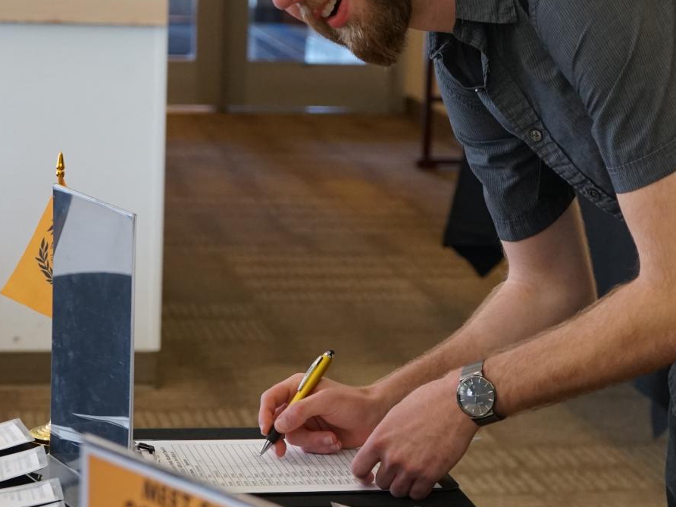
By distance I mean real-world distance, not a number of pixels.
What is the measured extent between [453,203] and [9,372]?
1404 millimetres

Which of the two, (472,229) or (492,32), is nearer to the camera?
(492,32)

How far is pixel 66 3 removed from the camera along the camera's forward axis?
4.01 metres

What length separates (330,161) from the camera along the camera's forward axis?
26.4ft

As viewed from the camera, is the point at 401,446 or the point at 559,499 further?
the point at 559,499

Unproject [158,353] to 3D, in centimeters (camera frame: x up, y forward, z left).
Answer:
(-29, 422, 51)

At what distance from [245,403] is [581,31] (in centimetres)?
286

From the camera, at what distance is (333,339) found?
4695 mm

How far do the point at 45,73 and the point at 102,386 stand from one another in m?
2.88

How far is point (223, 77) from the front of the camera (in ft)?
31.8

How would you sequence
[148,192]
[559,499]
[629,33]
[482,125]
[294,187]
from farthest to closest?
[294,187]
[148,192]
[559,499]
[482,125]
[629,33]

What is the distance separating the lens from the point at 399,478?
1386mm

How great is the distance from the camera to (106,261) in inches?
51.4

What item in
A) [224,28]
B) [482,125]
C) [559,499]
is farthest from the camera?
[224,28]

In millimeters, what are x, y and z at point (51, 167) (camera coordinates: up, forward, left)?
(246, 4157, 805)

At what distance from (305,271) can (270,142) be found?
3151mm

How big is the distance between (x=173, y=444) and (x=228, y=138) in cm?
723

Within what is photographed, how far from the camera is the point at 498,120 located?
5.20ft

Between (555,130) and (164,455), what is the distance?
1.71 ft

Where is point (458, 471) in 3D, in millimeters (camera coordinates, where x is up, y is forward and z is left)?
(-539, 3559, -297)

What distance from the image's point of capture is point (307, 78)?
975 cm

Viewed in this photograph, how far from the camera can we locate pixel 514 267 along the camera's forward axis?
175 cm

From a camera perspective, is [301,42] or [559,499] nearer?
[559,499]
